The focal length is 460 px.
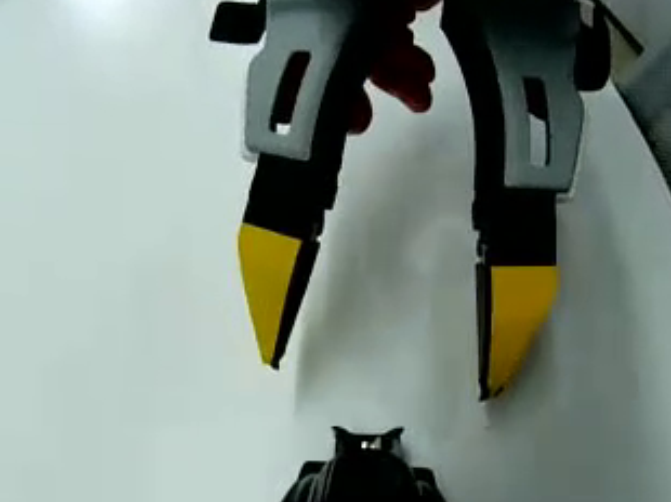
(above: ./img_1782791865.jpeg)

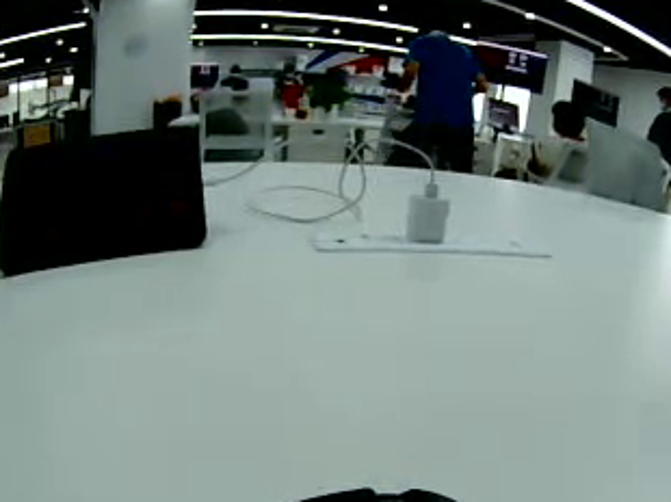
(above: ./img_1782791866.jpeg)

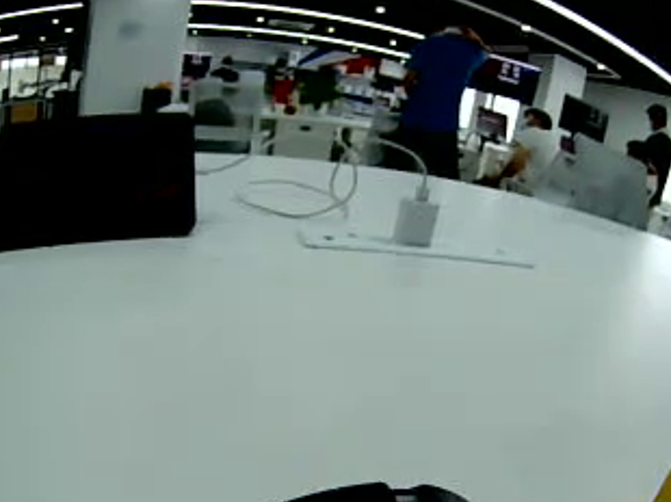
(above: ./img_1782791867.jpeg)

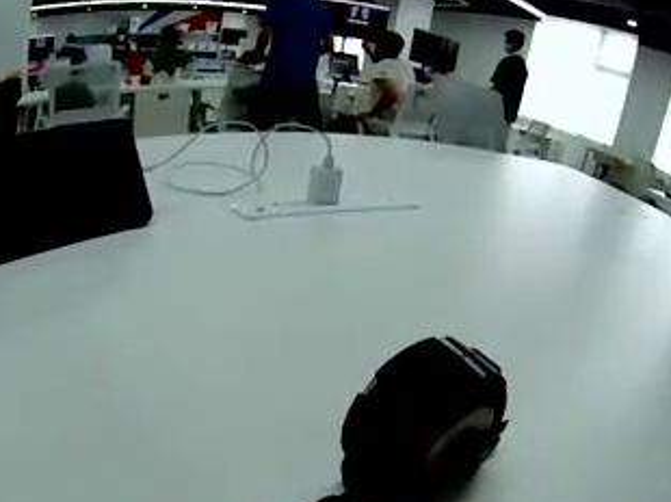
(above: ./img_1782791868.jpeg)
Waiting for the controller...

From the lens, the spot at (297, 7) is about 270.4 cm away.
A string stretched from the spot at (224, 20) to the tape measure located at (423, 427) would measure 702.2 cm.
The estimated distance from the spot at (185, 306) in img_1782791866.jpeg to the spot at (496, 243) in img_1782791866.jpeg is 38.5 cm.
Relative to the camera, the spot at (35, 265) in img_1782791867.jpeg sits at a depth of 35.2 cm.
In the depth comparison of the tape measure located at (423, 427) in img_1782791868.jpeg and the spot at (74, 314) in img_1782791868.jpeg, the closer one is the tape measure located at (423, 427) in img_1782791868.jpeg.
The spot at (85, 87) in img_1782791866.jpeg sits 502.8 cm from the camera.
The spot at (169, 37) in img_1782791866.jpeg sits 483.3 cm from the camera.
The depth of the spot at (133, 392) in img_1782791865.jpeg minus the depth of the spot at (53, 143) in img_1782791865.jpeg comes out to -11.7 cm.
